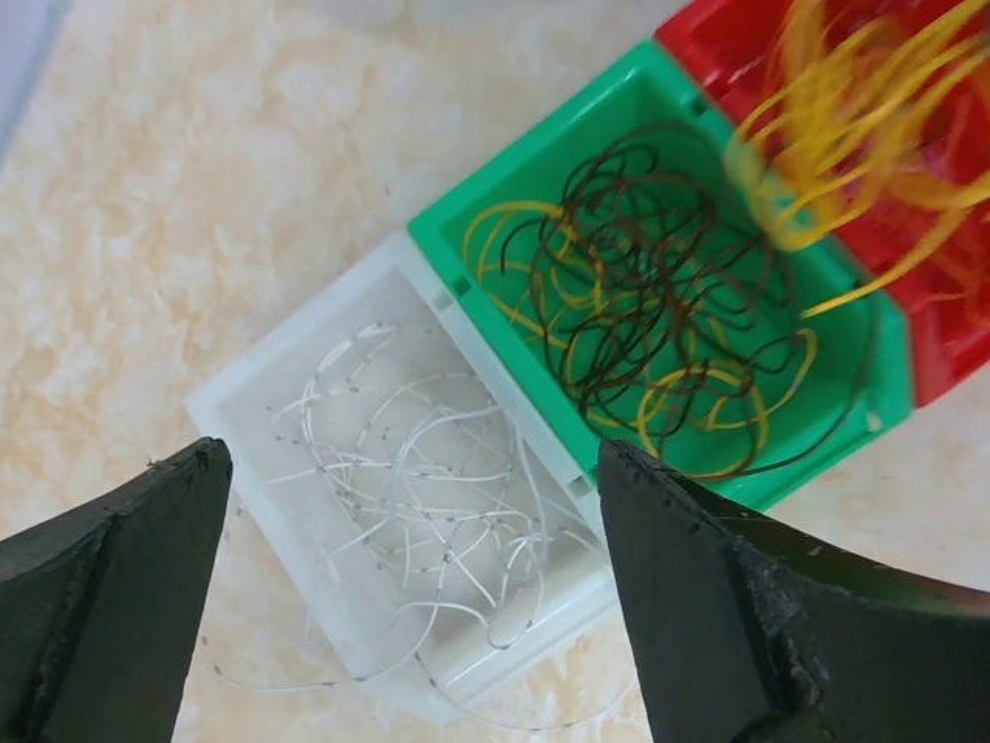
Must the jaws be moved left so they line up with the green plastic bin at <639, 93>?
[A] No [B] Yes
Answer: A
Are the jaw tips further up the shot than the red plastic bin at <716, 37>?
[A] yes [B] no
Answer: B
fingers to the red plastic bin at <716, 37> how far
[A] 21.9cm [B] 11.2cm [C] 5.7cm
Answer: A
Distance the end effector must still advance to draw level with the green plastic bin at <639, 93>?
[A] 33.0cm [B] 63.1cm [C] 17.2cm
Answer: C
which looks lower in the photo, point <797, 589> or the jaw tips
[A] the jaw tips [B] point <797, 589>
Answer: B
